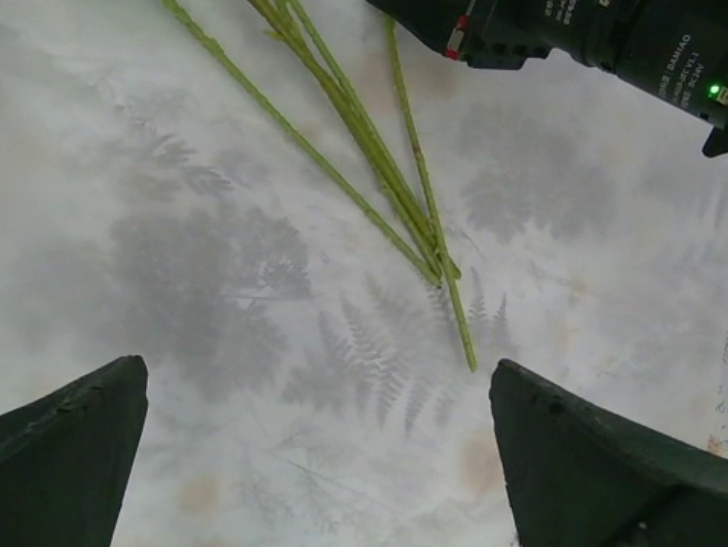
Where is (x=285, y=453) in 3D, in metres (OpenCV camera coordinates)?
(-0.043, 0.099, 0.321)

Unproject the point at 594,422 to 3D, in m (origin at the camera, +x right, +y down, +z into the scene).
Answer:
(0.039, 0.025, 0.101)

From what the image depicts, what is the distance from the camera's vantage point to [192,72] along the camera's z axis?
0.31m

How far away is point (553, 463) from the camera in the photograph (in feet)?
0.36

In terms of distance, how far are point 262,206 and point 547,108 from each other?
206 millimetres

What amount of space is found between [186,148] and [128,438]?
21.1 centimetres

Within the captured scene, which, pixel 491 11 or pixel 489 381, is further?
pixel 489 381

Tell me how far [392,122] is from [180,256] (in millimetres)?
148

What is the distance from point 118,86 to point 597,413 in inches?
11.10

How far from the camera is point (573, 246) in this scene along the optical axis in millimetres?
405

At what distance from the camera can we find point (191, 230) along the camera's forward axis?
0.31 meters

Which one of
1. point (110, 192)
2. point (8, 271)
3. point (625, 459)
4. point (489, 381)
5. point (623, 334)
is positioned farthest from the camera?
point (623, 334)

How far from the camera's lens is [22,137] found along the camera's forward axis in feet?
0.91

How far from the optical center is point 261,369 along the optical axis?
318 mm

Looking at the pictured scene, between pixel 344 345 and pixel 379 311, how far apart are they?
2.9cm

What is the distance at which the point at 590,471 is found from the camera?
0.310ft

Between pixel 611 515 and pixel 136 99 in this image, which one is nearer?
pixel 611 515

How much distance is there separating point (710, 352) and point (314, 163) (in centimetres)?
32.5

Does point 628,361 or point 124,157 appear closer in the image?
point 124,157

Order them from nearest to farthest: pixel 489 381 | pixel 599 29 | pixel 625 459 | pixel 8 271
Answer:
1. pixel 625 459
2. pixel 599 29
3. pixel 8 271
4. pixel 489 381

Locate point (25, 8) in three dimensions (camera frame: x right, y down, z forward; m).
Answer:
(-0.167, -0.131, 0.283)

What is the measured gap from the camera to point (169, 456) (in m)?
0.30

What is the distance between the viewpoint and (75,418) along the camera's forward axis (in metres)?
0.10
